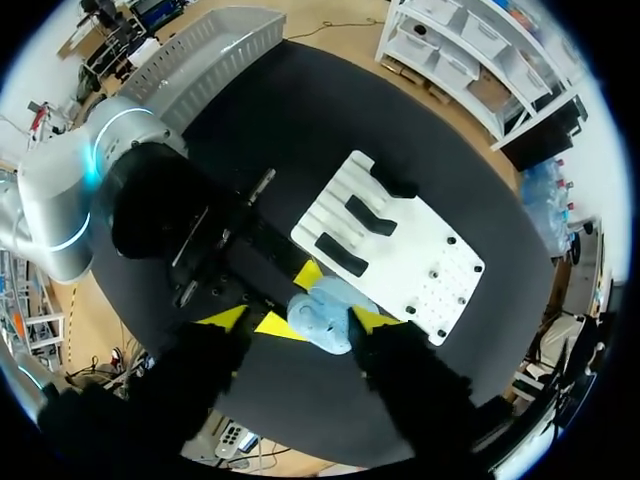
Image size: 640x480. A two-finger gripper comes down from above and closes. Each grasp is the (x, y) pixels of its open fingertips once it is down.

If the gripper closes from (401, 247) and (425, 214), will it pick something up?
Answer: No

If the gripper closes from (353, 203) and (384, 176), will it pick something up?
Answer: No

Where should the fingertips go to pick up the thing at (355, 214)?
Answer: [[356, 231], [375, 206]]

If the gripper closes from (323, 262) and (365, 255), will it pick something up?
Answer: No

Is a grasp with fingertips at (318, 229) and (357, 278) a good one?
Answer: Yes

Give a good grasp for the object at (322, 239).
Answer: [[328, 268], [348, 240]]

